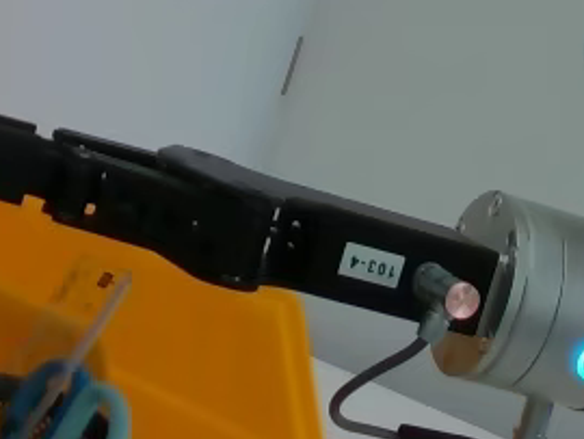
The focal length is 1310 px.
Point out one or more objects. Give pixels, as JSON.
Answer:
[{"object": "thin clear strip", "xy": [96, 312]}]

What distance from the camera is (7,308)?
444 millimetres

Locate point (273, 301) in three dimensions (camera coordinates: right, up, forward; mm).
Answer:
(-7, -34, 544)

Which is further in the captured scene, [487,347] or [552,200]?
[552,200]

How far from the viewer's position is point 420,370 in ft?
2.94

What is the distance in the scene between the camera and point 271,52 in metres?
0.87

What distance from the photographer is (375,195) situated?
894mm

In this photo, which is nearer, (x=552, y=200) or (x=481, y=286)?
(x=481, y=286)

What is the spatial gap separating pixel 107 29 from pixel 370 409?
11.30 inches

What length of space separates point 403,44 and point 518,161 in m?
0.11

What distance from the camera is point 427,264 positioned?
1.297 ft

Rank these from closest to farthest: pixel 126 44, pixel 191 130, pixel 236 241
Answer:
pixel 236 241
pixel 126 44
pixel 191 130

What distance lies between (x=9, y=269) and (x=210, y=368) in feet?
0.35

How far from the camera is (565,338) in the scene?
0.40 metres

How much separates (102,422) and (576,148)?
513 mm

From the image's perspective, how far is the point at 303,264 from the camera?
1.289 feet

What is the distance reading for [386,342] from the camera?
2.965 ft

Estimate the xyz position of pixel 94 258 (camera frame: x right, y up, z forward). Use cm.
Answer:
(-8.5, -1.6, 58.0)
